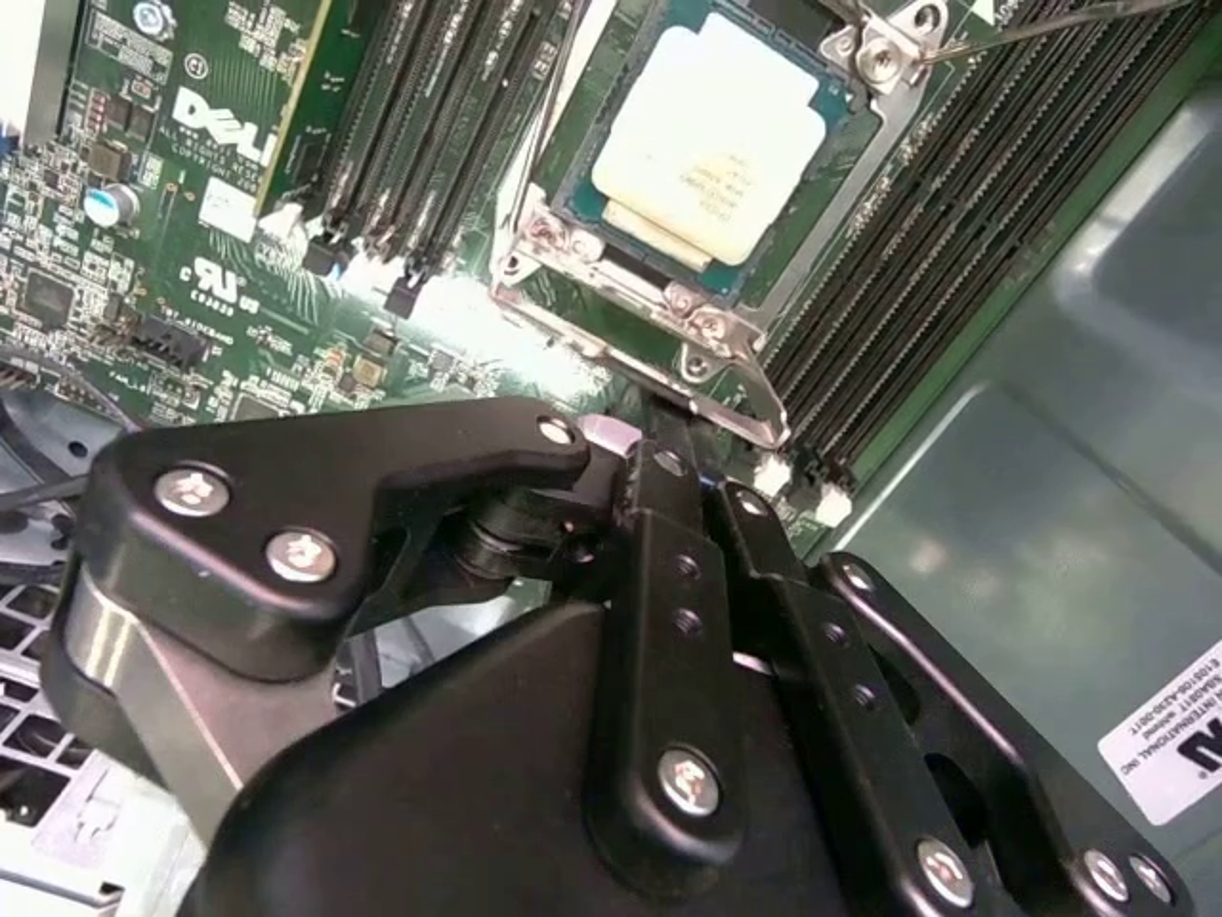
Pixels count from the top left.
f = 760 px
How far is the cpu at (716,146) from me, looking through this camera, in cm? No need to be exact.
Somewhere near 17 centimetres.

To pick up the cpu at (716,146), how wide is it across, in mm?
About 43 millimetres across.

